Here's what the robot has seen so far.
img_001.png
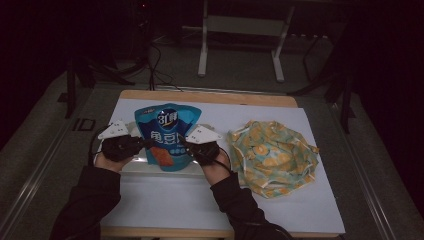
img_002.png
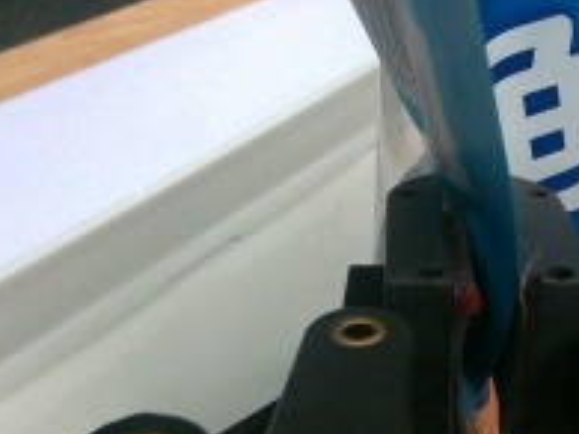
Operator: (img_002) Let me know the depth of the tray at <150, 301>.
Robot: Close to 25.7 centimetres.
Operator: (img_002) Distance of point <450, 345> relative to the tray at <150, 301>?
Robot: ~19.2 centimetres
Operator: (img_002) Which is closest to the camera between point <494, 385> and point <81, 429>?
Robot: Point <494, 385>, I think.
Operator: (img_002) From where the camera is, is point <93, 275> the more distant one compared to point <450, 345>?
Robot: Yes
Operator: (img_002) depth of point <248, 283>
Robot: Roughly 26.2 centimetres.
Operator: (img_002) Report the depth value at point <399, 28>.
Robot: The camera is 8.4 centimetres from point <399, 28>.
